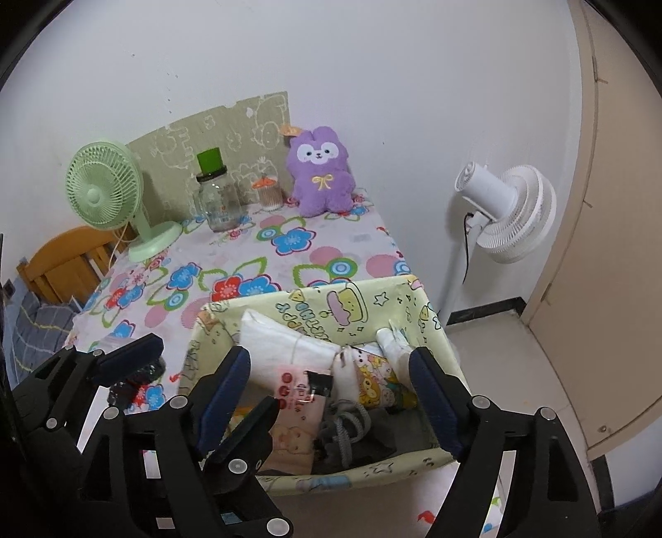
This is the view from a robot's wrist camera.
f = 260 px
Which of these is closer to the viewer: the yellow fabric basket at 348,476 or the white folded cloth at 286,344?
Answer: the yellow fabric basket
How far from the camera would you say the pink wipes pack at 296,397 is?
Answer: 17.9 cm
Give me the range from the camera to the point at 444,85.
Answer: 46.2 cm
Looking at this photo, what's the depth of the purple plush bunny at 323,174?
Answer: 49.6 cm
the depth at the point at 500,278?
Answer: 97.8 cm
Camera-to-point at 519,337 range?
Answer: 101.1 cm
Which of the two, the point at 256,178 or the point at 423,219, is further from the camera?
Answer: the point at 423,219
